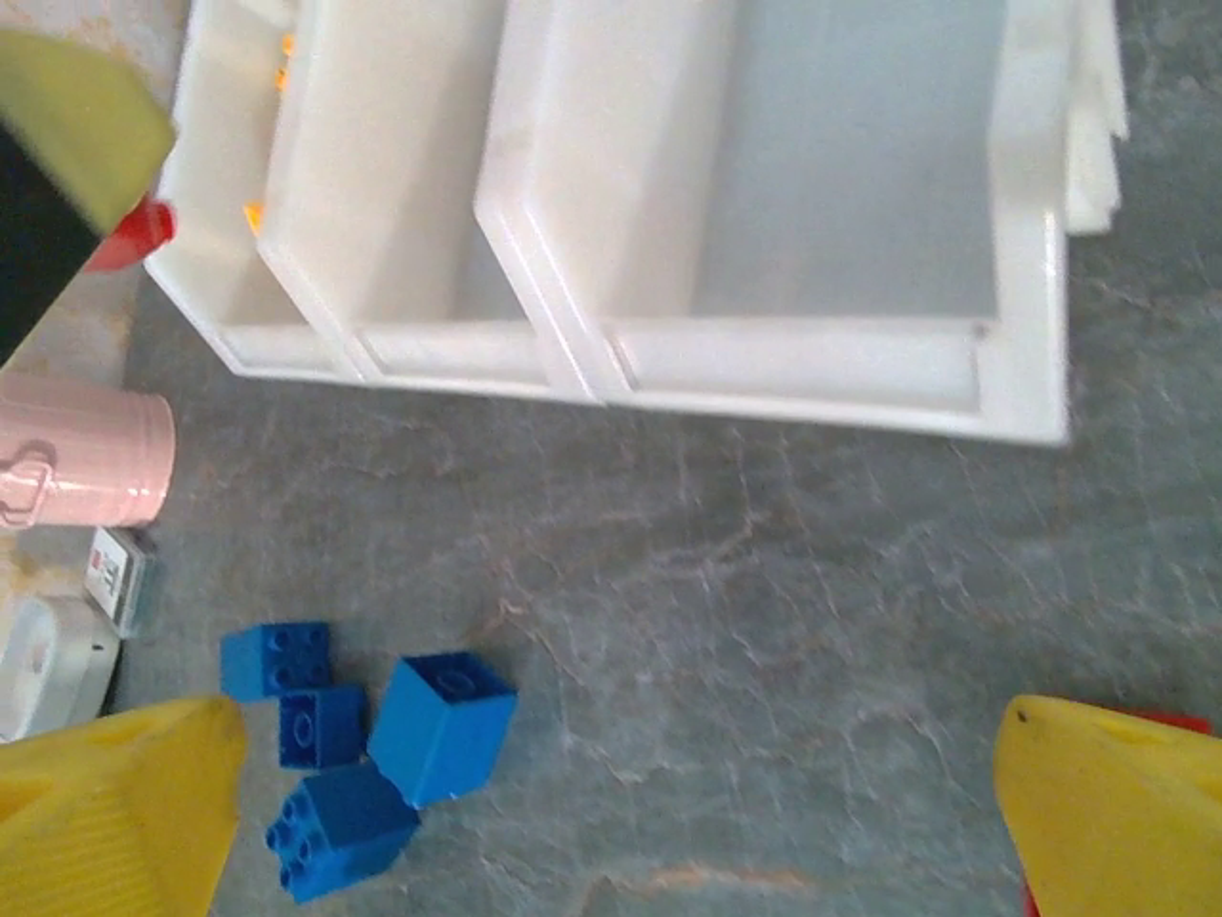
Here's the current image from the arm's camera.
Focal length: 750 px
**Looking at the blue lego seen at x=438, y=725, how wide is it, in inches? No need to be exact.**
Around 2 in.

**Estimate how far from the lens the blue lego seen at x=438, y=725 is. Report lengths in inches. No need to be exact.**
Around 10 in.

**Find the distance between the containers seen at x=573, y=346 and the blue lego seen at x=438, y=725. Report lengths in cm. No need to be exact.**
Around 13 cm.

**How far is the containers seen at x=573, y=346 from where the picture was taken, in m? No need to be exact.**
Around 0.21 m.

